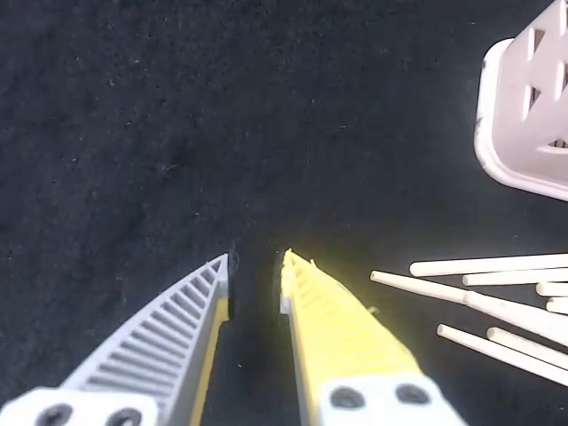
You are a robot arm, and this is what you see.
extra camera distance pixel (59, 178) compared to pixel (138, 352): 0.06 m
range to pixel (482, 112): 0.17 m
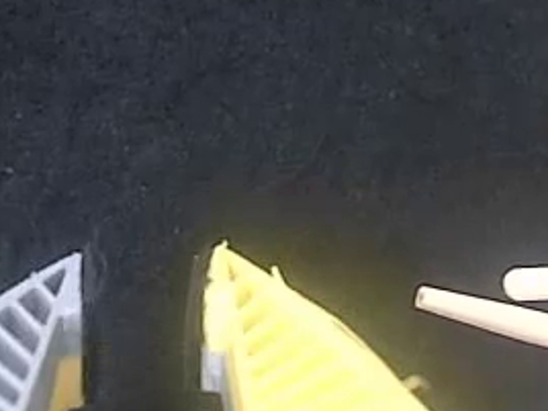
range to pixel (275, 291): 0.13 m
